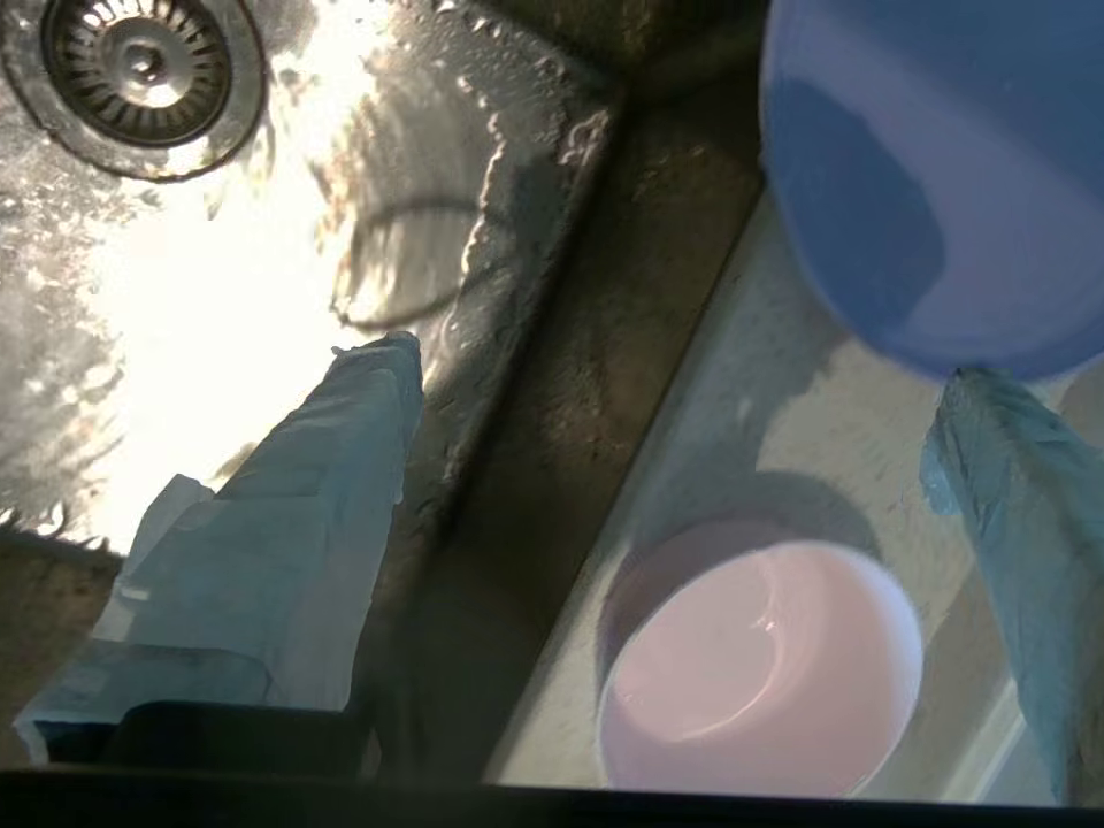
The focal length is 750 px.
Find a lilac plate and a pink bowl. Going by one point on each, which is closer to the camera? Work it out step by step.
Lilac plate: pixel (1022, 173), depth ≈ 26.0 cm
Pink bowl: pixel (764, 673), depth ≈ 30.9 cm
Depths: 26.0 < 30.9
Closer to the camera: lilac plate
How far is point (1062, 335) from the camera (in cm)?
27.1
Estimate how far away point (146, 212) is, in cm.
40.4
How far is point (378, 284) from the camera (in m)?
0.44
